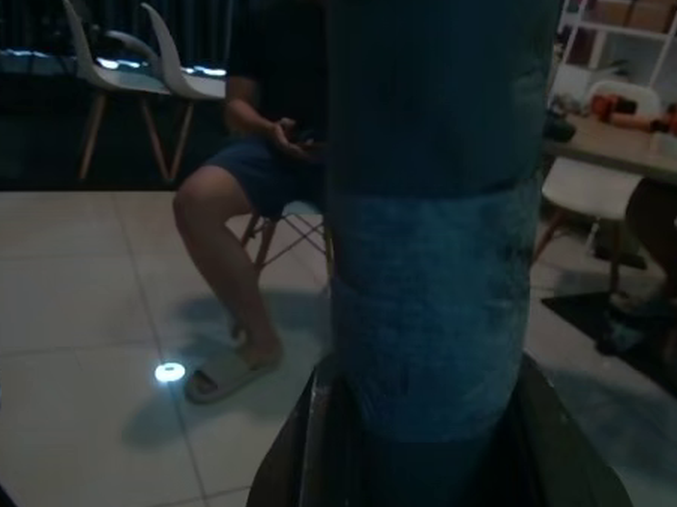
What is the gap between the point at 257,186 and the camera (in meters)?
1.34

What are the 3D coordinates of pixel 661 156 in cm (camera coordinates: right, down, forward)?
(59.6, -17.8, 110.4)

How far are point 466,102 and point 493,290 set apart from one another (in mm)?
22

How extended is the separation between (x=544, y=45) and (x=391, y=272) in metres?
0.03

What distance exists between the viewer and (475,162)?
63 millimetres

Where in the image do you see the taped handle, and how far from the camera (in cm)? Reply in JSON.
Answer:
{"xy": [430, 191], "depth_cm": 6.4}

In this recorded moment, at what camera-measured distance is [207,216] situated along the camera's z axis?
1252mm

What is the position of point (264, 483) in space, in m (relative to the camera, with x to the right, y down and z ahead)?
(-0.010, 0.030, 0.081)

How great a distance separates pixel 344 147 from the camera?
0.226 ft

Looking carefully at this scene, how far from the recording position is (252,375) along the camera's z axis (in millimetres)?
1407

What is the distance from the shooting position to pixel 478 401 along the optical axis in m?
0.07

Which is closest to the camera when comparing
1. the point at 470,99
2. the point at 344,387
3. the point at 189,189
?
the point at 470,99

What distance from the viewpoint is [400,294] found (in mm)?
70

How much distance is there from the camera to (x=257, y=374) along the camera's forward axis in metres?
1.42

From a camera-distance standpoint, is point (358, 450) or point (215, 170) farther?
point (215, 170)

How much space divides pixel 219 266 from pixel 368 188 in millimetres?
1250

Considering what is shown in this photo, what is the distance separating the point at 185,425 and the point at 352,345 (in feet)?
4.13

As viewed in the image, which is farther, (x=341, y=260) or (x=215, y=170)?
(x=215, y=170)
